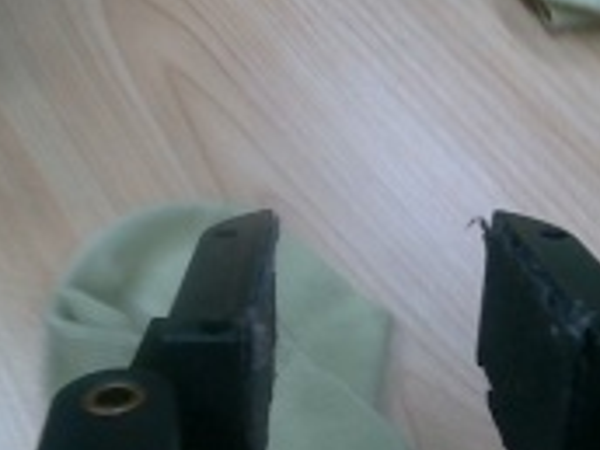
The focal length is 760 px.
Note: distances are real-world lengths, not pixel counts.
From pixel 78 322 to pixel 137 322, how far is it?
1.4 cm

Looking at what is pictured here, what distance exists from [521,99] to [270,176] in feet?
0.25

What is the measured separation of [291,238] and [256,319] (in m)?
0.11

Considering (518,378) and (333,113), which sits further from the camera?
(333,113)

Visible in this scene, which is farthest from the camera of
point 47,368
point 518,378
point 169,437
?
point 47,368

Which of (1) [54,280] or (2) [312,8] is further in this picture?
(2) [312,8]

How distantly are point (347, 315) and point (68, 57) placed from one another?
0.11m

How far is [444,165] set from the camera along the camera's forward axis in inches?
8.12

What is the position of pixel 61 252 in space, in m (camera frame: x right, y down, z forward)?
(-0.060, 0.007, 0.191)

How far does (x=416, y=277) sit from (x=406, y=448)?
0.04m

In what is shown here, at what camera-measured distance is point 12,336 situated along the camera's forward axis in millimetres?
180

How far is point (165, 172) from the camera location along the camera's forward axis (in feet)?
0.66

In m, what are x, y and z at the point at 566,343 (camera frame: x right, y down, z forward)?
(0.027, 0.012, 0.077)

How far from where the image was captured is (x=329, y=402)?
0.17 meters

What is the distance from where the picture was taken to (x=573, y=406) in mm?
75

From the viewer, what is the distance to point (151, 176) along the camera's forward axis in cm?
20.2

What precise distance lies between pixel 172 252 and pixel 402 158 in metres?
0.07

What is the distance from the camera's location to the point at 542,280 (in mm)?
86

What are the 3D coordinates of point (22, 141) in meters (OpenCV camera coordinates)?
(-0.075, -0.023, 0.206)

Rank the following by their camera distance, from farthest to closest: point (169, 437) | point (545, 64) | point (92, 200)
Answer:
point (545, 64) > point (92, 200) > point (169, 437)

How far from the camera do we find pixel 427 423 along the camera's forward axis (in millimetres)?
173

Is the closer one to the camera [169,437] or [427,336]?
[169,437]

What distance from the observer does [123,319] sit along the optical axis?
0.18m
